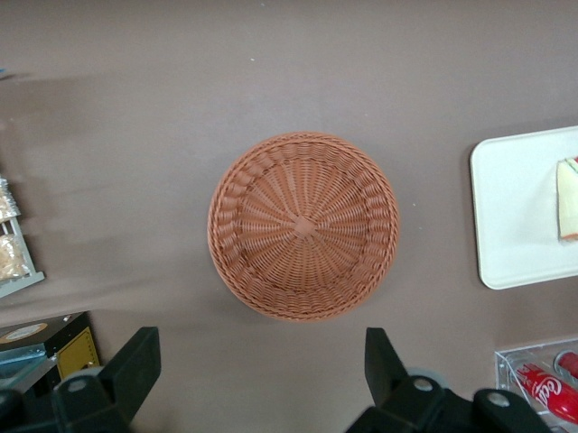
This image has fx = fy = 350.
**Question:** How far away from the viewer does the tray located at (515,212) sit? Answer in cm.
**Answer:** 61.7 cm.

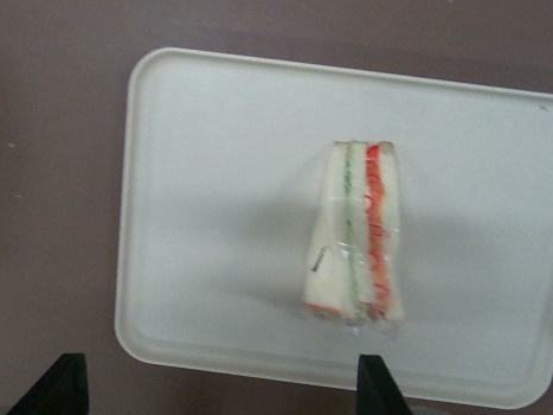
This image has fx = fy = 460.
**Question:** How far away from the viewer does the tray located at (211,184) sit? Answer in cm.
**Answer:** 37.7 cm.

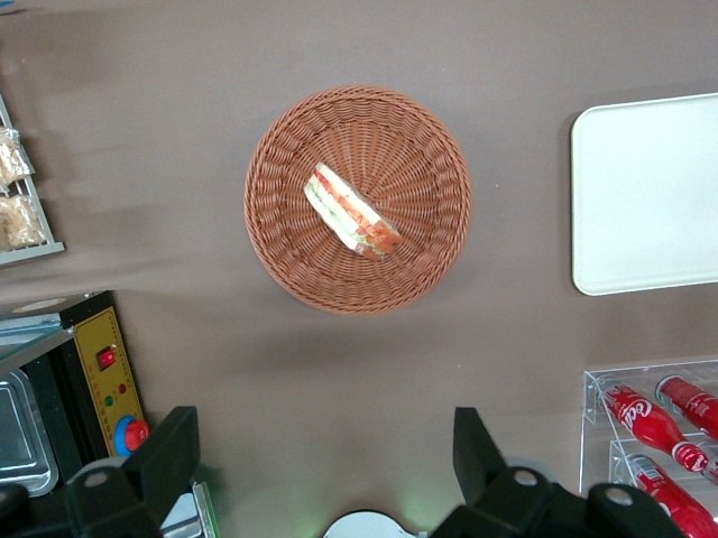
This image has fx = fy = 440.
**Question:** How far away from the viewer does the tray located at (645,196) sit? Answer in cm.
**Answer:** 61.6 cm.

